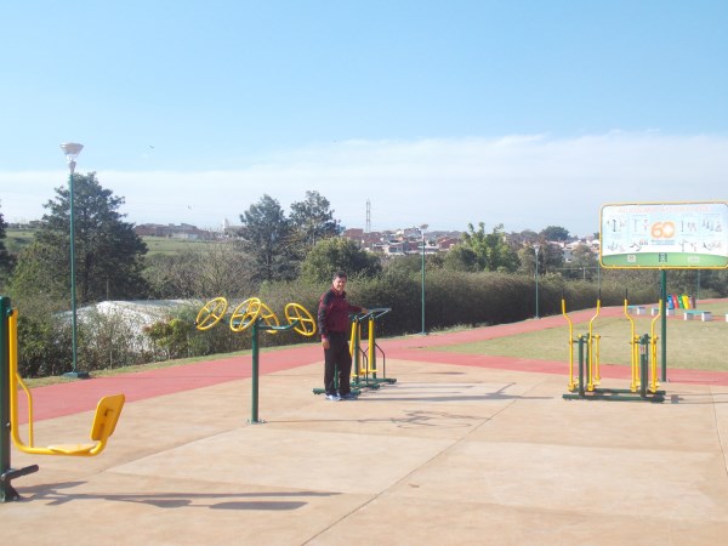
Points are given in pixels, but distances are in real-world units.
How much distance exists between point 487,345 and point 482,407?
11170mm

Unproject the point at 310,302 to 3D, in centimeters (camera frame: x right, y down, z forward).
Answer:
(-185, 102, 2761)

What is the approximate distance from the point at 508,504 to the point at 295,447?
282 cm

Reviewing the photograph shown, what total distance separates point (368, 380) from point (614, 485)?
6512mm

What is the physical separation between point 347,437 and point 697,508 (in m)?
3.87

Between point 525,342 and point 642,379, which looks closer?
point 642,379

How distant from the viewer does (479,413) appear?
10.5 metres

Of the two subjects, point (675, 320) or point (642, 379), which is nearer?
point (642, 379)

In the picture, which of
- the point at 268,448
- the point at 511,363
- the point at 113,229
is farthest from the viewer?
the point at 113,229

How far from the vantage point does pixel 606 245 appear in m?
13.9

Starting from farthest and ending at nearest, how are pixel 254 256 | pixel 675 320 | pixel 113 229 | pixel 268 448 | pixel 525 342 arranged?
pixel 254 256
pixel 113 229
pixel 675 320
pixel 525 342
pixel 268 448

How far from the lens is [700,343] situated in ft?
74.0

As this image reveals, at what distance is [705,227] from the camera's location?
43.3 ft

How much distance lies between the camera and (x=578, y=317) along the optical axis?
39156 mm

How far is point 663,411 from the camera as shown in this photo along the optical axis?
1051cm

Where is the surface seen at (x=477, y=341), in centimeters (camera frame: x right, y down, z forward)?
(333, 201, 2364)

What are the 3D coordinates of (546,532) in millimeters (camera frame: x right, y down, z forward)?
(1248, 1771, 5512)

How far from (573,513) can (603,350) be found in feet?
50.4

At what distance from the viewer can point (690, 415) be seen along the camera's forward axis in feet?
33.7

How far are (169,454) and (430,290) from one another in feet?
98.4

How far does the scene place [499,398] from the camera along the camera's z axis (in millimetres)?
11727

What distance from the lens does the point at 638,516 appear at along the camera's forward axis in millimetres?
5859
